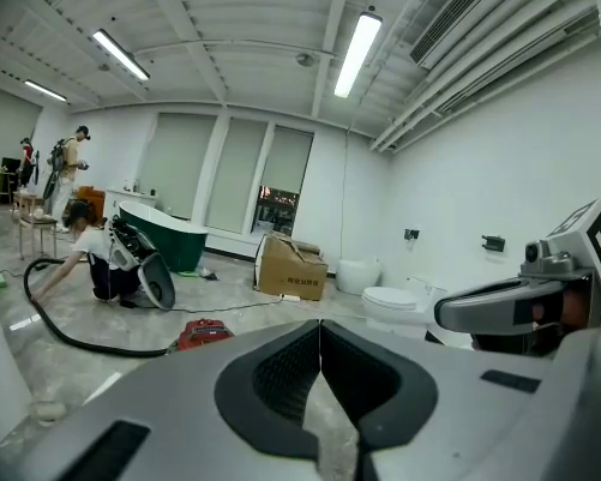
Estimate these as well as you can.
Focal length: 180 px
| point <286, 294> z-depth | 2.07 metres |
| lens-to-point <214, 152> distance | 3.04 metres |
| est. distance point <167, 150> to point <440, 304> | 4.48 metres |
| point <325, 67> z distance from camera | 1.60 metres |
| point <254, 242> depth from viewpoint | 3.20 metres |
| point <286, 294> to point <354, 276> dist | 1.07 metres |
| estimated depth of point <440, 304> | 0.11 metres |
| distance between point <214, 152> and point <325, 67> | 2.40 metres |
